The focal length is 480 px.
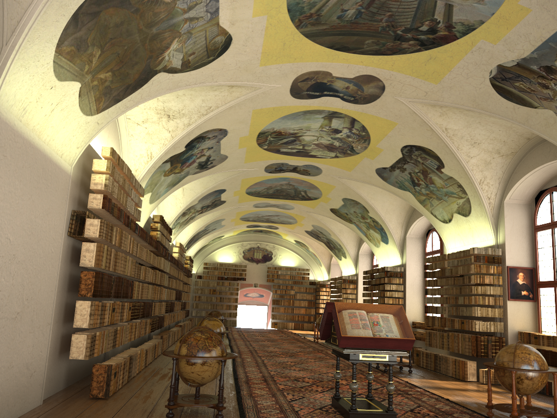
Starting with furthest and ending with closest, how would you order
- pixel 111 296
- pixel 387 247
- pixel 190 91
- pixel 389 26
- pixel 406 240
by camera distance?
pixel 387 247 → pixel 406 240 → pixel 190 91 → pixel 111 296 → pixel 389 26

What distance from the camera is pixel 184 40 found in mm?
8825

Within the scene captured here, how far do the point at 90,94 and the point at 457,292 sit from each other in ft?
39.2

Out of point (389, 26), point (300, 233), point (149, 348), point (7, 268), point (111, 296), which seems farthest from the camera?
point (300, 233)

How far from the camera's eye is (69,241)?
936 centimetres

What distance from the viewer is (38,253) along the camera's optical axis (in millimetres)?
7620

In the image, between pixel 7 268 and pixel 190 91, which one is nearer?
pixel 7 268

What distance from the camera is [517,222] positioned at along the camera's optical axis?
47.4ft

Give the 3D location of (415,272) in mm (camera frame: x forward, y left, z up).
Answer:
(21979, -6259, -2448)

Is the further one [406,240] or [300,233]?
[300,233]

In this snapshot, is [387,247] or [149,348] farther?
[387,247]

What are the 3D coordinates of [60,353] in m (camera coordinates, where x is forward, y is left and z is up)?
(9.31, 4.20, -2.60)

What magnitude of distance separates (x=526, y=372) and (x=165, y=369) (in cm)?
878

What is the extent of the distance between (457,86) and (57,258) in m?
9.30

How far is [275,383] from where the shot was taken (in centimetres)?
1149

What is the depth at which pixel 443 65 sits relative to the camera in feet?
35.0

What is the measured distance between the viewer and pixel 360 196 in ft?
70.1

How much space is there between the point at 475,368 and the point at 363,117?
7844mm

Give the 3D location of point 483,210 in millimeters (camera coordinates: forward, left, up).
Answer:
(14763, -6286, 237)

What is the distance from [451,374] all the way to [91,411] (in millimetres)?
10560

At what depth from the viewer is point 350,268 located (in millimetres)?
31069

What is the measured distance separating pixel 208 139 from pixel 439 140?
22.3 feet

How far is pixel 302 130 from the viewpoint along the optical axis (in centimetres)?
1574
